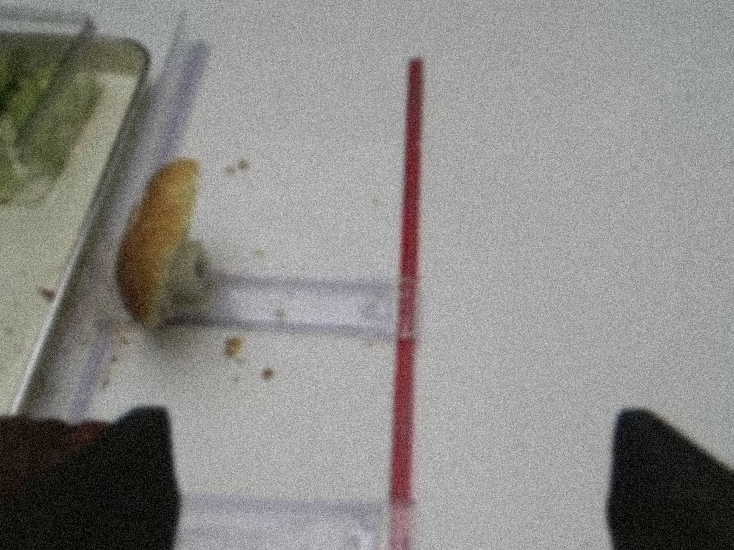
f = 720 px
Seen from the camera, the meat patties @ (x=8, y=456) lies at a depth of 29 cm.
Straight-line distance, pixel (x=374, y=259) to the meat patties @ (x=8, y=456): 22 cm.
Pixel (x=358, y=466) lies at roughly 36 cm from the camera.
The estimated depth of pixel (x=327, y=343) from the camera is 40 cm.
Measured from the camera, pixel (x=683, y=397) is 38 cm away.
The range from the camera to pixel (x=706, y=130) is 50 cm.
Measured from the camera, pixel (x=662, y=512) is 10 cm away.
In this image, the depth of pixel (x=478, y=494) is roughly 35 cm.
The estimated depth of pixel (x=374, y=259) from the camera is 43 cm.
